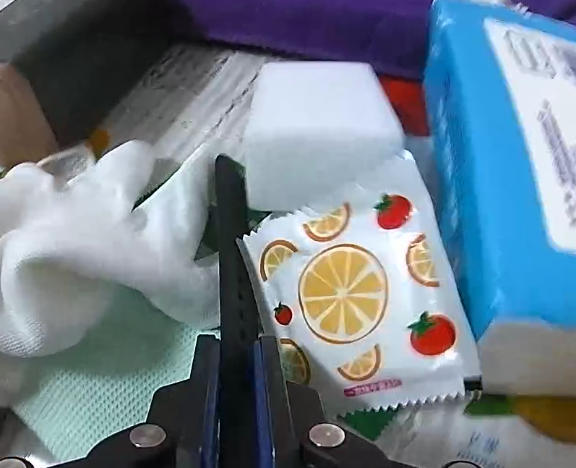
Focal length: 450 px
1. Verify: the black rubber strap at [229, 250] has smaller depth from the camera than the white glove at [56, 265].
No
2. How far does the camera sit from the spot at pixel [206, 35]?
9.3 inches
3. Looking at this photo, what's the depth of the fruit-print wipe packet at [359, 301]?
4.5 inches
4. Less than 8 inches between the lens and the blue tissue pack at [569, 192]?
Yes
5. Relative to the spot at pixel [486, 393], how far back does the spot at pixel [51, 87] sit?
1.5 inches
6. From the camera, how far is the white sponge block at [327, 134]?
5.3 inches
7. Given 3 inches, is the spot at pixel [106, 409] nearer the camera than that?
No
8. What depth would a depth sensor at the camera report for the spot at pixel [329, 377]?
4.6 inches
